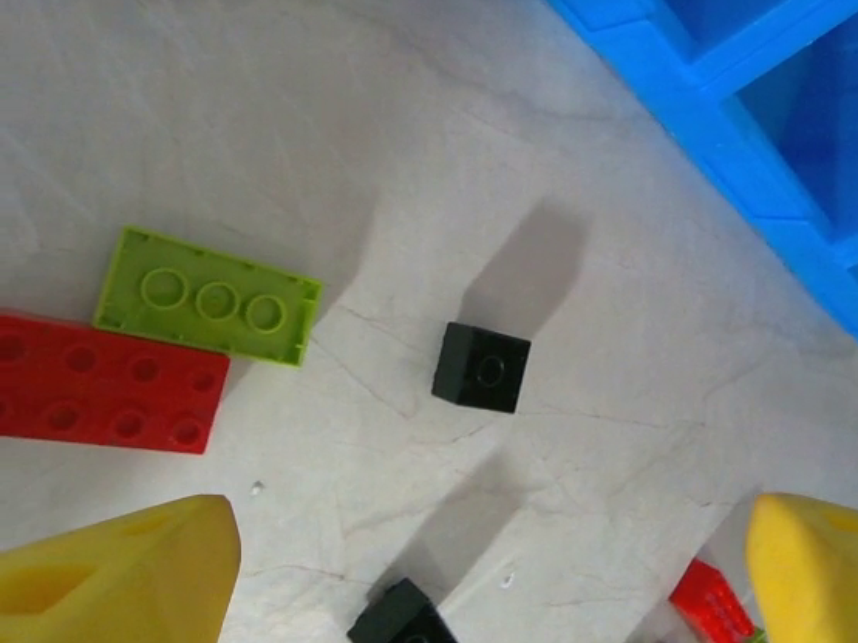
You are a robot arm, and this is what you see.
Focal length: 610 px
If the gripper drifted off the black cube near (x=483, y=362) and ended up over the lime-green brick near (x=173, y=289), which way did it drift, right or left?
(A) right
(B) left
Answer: (B)
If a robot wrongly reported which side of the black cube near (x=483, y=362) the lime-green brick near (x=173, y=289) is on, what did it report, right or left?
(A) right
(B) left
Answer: (A)
